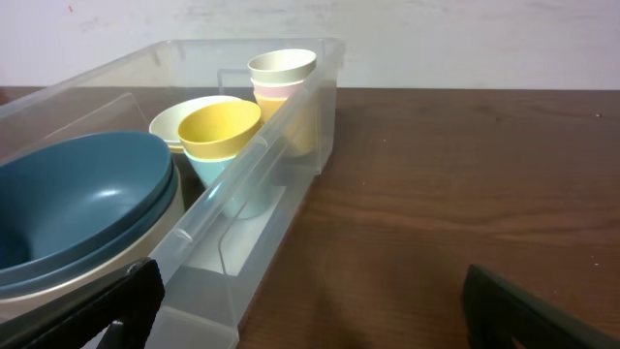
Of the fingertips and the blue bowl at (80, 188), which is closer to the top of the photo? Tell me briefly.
The blue bowl at (80, 188) is closer to the top edge than the fingertips.
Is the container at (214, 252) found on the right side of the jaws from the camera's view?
no
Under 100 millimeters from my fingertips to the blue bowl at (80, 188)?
no
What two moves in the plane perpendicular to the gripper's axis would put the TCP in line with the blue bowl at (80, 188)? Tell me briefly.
You'd move 225 millimeters to the left and 71 millimeters down.
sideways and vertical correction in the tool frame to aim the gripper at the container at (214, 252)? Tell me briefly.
Go 50 millimeters to the left and 37 millimeters down.
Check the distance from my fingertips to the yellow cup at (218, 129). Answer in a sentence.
The gap from the gripper tips to the yellow cup at (218, 129) is around 234 millimeters.
